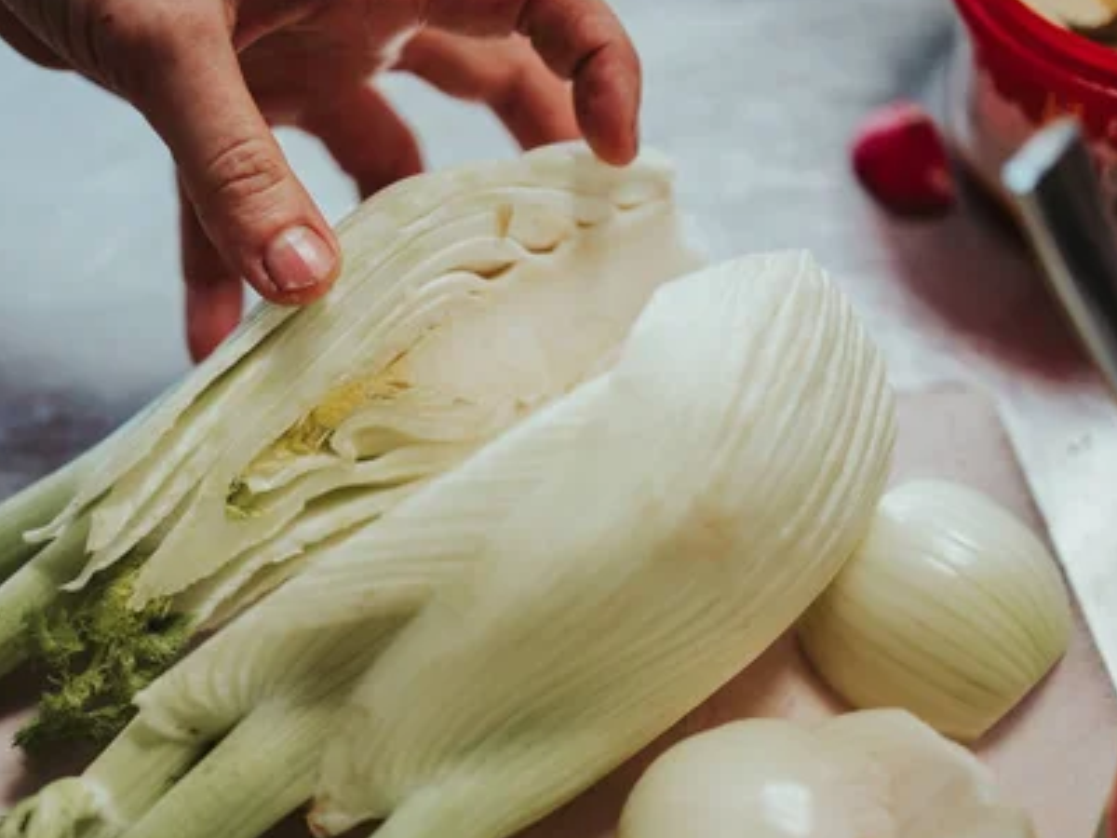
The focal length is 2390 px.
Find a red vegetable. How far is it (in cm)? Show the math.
Position in the image: (903, 160)
Edge pixels: (878, 110), (934, 213)
Size in the image = sqrt((934 - 878)^2 + (213 - 110)^2) = 117 px
Real size ≈ 3.3 cm
Distance = focal length * real size / size in the image = 2390 * 3.3 / 117 = 67.4 cm
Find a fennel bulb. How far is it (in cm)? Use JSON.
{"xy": [283, 439], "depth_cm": 52.7}
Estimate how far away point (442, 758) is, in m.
0.49
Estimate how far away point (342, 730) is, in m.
0.49
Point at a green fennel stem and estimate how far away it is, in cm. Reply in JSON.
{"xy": [194, 836], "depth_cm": 48.8}
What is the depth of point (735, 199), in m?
0.68
